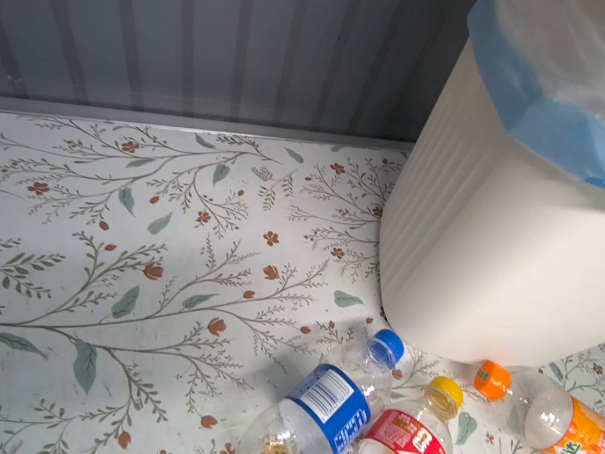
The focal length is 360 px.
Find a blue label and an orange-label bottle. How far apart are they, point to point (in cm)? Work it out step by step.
Blue label: pixel (329, 396), depth ≈ 25.7 cm
Orange-label bottle: pixel (582, 447), depth ≈ 31.0 cm
Offset across the image ≈ 22.6 cm
Depth offset = 31.0 - 25.7 = 5.3 cm
Distance = √(offset across the image² + depth offset²) = √(22.6² + 5.3²) = 23.2 cm
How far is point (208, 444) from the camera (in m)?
0.27
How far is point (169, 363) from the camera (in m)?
0.29
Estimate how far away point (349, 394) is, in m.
0.26
